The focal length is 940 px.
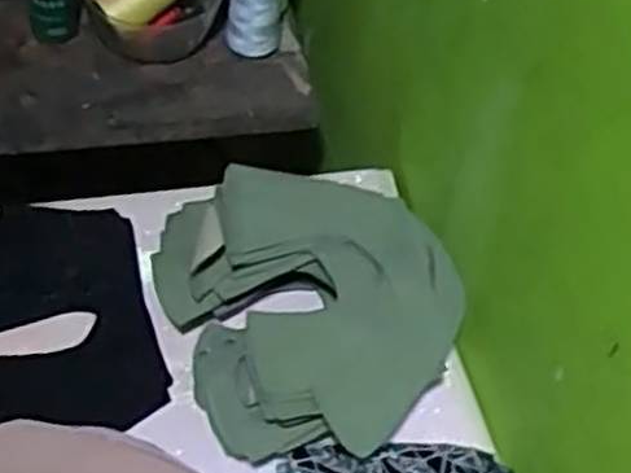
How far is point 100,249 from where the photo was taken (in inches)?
25.98

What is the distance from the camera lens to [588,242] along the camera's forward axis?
1.639ft

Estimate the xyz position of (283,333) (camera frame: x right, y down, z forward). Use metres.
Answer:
(-0.020, 0.060, 0.582)

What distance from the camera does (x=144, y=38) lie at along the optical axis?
790 mm

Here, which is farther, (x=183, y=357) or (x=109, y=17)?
(x=109, y=17)

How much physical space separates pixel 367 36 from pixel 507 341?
0.354 meters

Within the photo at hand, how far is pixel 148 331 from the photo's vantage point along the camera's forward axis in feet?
2.108

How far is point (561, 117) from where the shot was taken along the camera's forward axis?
50.9cm

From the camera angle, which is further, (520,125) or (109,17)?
(109,17)

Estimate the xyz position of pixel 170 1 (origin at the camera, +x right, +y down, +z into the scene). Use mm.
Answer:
(-125, -202, 799)

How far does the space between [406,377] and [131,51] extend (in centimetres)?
39.5

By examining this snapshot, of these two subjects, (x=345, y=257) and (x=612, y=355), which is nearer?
(x=612, y=355)

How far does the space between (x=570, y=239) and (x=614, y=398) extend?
87 millimetres

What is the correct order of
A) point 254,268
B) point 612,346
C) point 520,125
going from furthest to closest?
point 254,268 → point 520,125 → point 612,346

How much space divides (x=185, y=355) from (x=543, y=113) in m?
0.287

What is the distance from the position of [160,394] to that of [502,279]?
0.232 meters

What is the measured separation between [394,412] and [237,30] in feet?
1.238

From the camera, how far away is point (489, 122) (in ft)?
1.908

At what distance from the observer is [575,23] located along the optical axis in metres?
0.480

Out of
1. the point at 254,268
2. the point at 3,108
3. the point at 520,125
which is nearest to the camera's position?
the point at 520,125

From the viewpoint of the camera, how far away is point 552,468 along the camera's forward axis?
1.809 feet

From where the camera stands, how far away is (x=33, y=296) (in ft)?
2.115

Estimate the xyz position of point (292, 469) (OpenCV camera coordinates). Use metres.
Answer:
(-0.014, 0.142, 0.581)
